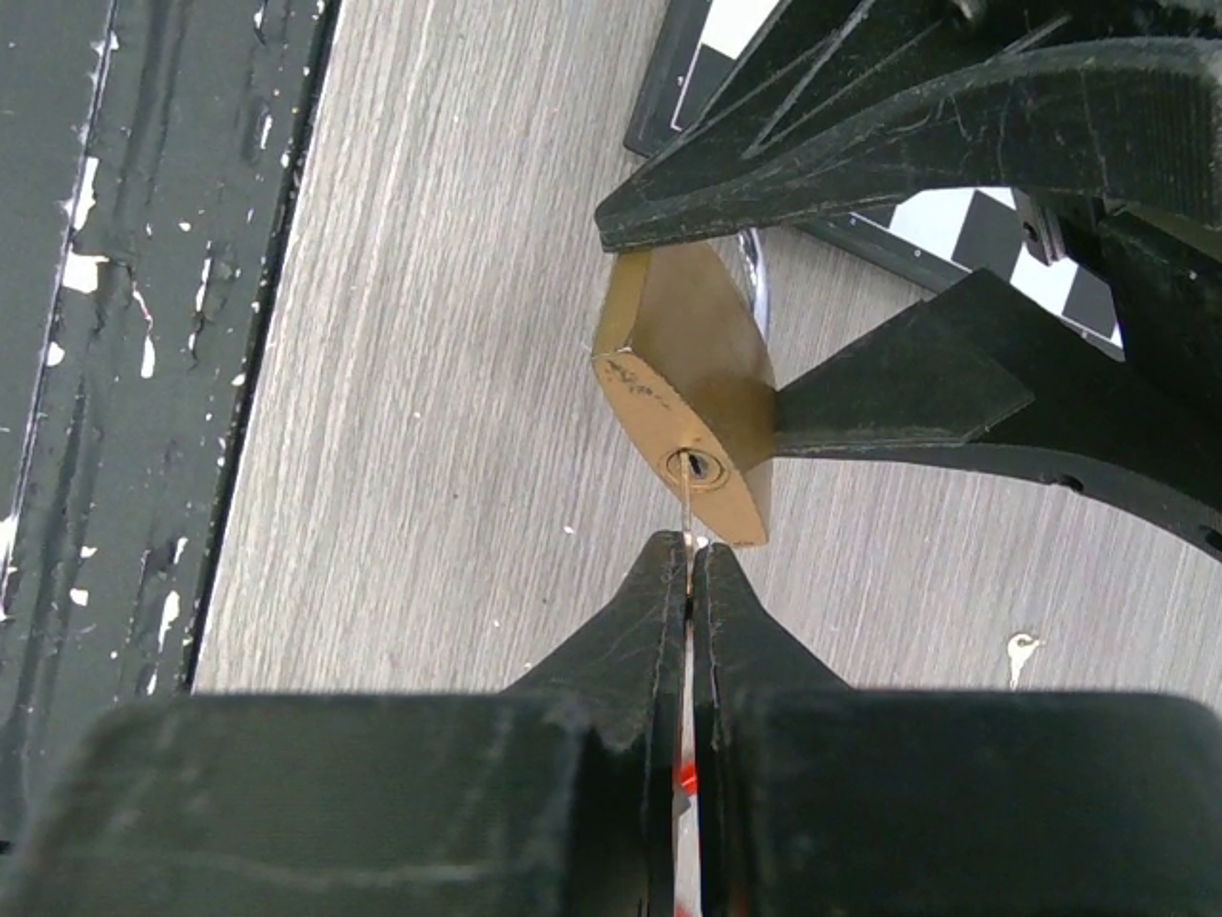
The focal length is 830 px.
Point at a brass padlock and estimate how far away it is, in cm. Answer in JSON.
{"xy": [676, 354], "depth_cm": 16.5}
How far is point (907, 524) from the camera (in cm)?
41.4
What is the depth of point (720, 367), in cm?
18.1
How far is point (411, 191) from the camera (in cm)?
31.4
